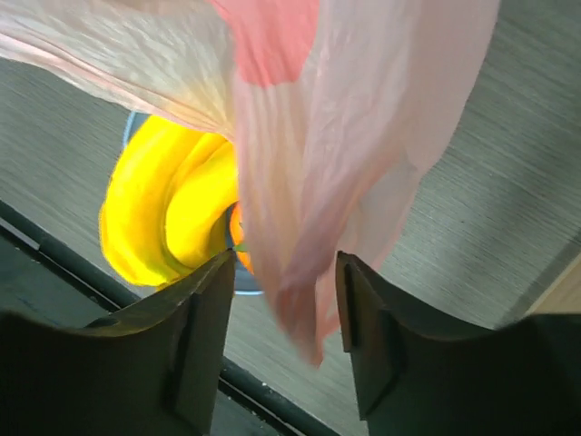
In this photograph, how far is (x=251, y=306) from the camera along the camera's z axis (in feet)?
1.117

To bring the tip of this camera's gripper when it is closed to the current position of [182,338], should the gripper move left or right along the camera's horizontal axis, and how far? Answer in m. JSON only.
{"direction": "left", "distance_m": 0.022}

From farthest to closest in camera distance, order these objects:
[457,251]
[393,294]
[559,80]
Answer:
[457,251], [559,80], [393,294]

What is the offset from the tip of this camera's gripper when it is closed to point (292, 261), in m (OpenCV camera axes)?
(0.003, 0.000, -0.001)

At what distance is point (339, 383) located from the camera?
34.0 centimetres

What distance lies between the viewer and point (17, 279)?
40.7 cm

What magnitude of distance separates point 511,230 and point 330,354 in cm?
18.8

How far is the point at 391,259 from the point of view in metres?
0.294

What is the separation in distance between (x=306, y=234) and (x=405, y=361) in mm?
87

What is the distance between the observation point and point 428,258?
287 mm

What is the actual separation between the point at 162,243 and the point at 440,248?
0.712ft

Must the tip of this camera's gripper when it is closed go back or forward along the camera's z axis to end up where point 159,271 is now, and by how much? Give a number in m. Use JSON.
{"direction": "forward", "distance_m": 0.111}

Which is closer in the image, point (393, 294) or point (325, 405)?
point (393, 294)

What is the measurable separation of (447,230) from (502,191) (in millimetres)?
48

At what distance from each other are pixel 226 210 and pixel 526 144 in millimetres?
220

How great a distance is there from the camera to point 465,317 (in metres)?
0.293

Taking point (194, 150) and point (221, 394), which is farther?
point (221, 394)

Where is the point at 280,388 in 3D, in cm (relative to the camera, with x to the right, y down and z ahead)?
(-1.1, 17.3, 35.8)

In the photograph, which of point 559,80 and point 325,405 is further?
point 325,405

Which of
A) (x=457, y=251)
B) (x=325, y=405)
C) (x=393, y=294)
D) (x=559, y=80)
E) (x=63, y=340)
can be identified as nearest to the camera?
(x=63, y=340)

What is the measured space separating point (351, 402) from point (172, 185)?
0.864 ft

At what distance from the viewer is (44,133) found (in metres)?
0.346

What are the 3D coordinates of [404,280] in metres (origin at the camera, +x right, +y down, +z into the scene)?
(0.094, 0.052, 0.297)

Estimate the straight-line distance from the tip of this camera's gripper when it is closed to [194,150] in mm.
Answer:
134

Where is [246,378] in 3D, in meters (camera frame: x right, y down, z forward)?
(-0.049, 0.171, 0.378)

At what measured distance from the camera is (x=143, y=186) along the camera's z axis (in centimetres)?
25.4

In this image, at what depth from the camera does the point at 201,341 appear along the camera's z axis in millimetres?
96
